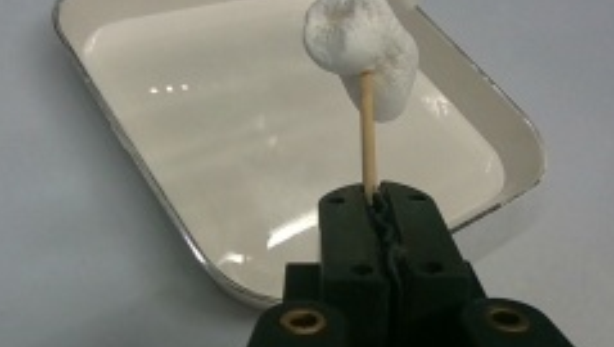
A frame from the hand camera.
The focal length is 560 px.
Tell me the distance from the viewpoint to the spot at [294, 340]. Give it in cm. No need to be exact. Digits only.
Answer:
7
Checking: how far is the spot at [461, 317] from my camera right now? Give it in cm. No need to be exact. Digits only.
Answer:
7
The spot at [6, 173] is how far from the camera? Give it in cm. No need to be exact. Digits only.
Answer:
17
